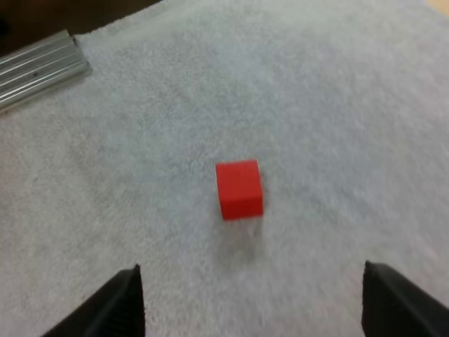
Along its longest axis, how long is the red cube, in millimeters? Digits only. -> 53
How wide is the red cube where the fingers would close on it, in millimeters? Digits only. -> 38
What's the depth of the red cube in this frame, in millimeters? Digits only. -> 377
